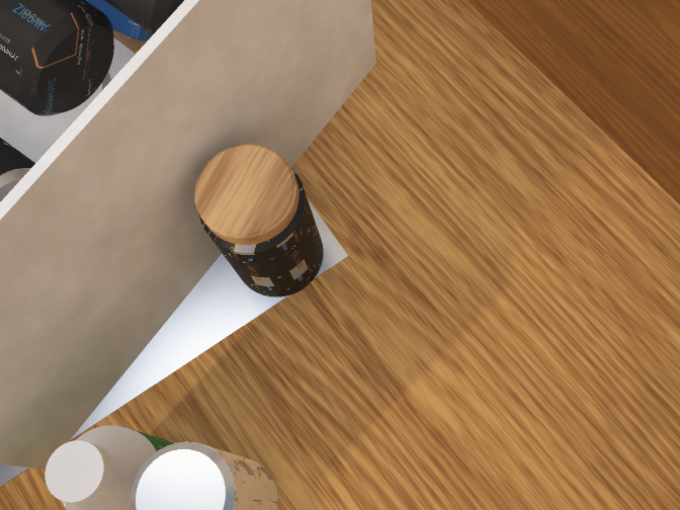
### In this picture, how far from the camera is the spot at pixel (x=289, y=277)? Give it in cm. Use a full sentence.
Along the camera's viewing axis, the spot at pixel (x=289, y=277) is 51.2 cm out.

### i need the depth for the bottle at (x=100, y=468)
Give it in cm. Use a full sentence.
Seen from the camera, the bottle at (x=100, y=468) lies at a depth of 39.2 cm.

### Find the distance between the jar at (x=260, y=219) and the camera. Give it in cm. Use a full sentence.
The distance from the camera to the jar at (x=260, y=219) is 43.8 cm.

### From the camera, how far is the spot at pixel (x=119, y=435)? Give it in cm. Use a full sentence.
The spot at pixel (x=119, y=435) is at a depth of 42.9 cm.

### Could you estimate how far the spot at pixel (x=130, y=253) is from the camera? Give it in cm. Use a full sentence.
The scene depth at the spot at pixel (x=130, y=253) is 45.5 cm.

### how far away is the spot at pixel (x=482, y=499) from the camera in this shot
Give it in cm. Use a full sentence.
The estimated depth of the spot at pixel (x=482, y=499) from the camera is 49.6 cm.

### how far is it the bottle at (x=100, y=468) to the jar at (x=260, y=219)
Give it in cm. Use a full sentence.
Going straight from the bottle at (x=100, y=468) to the jar at (x=260, y=219) covers 15.5 cm.

